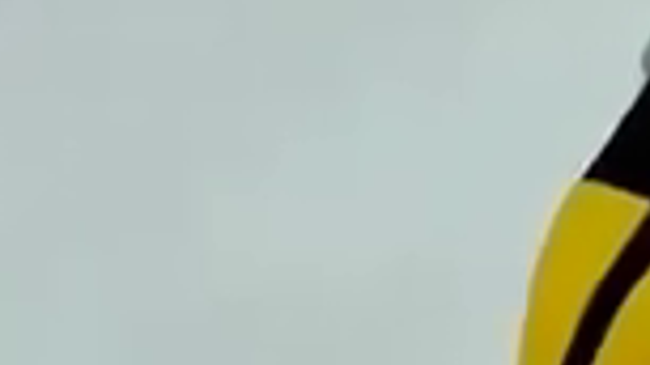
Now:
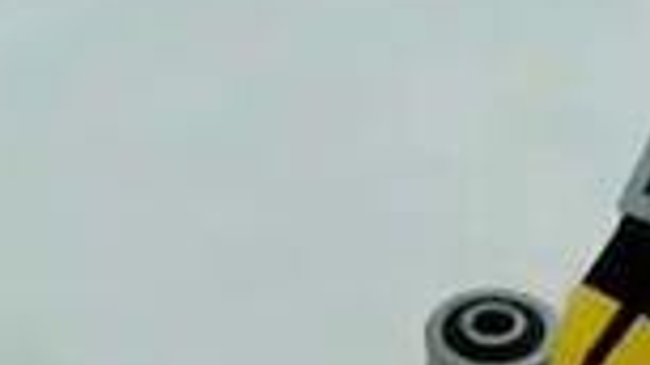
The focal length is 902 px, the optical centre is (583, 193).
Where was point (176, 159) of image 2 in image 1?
out of view
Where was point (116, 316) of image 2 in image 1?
out of view
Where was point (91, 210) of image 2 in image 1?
out of view
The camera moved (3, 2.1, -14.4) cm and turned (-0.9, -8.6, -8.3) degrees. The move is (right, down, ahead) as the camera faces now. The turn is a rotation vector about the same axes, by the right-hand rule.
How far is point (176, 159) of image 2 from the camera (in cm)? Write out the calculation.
Match in image 1: out of view, so can't triangulate
Estimated depth ≈ 38.5 cm
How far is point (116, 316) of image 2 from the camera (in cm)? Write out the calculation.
Match in image 1: out of view, so can't triangulate
Estimated depth ≈ 29.2 cm
